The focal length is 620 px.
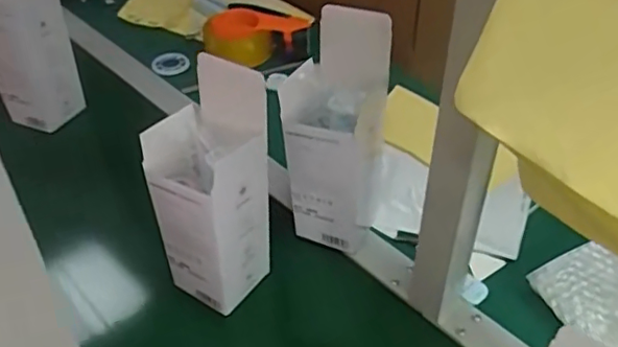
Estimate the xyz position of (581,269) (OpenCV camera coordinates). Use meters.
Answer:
(0.265, 0.093, 0.602)

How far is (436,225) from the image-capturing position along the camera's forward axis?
53.2 centimetres

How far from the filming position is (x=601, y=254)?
23.73 inches

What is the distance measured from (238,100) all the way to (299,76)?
106 millimetres

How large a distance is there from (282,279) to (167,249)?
0.274m

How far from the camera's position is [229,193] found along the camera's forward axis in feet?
1.766

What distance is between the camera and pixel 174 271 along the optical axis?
0.621 meters

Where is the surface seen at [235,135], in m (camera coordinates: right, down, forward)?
(-0.063, -0.032, 0.527)

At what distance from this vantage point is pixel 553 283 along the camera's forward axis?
604mm

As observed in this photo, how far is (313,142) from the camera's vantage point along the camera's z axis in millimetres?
596

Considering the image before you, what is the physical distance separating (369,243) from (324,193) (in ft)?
0.306

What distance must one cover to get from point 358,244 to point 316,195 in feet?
0.267

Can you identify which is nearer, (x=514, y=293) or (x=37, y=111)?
(x=514, y=293)

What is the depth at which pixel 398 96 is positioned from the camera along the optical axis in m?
0.906

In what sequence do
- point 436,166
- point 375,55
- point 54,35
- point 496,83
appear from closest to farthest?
point 496,83 → point 436,166 → point 375,55 → point 54,35

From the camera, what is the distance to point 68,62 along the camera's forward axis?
81.2 cm

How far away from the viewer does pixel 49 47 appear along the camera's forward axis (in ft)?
2.612

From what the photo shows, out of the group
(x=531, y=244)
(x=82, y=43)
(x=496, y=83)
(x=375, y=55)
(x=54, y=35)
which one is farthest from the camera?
(x=82, y=43)

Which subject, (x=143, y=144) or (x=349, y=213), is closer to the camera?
(x=143, y=144)

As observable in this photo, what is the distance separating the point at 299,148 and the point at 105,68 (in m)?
0.469

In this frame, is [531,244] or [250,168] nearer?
[250,168]

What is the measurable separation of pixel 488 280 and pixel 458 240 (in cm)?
12.6

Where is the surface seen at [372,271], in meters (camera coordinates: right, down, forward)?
(0.068, 0.104, 0.662)
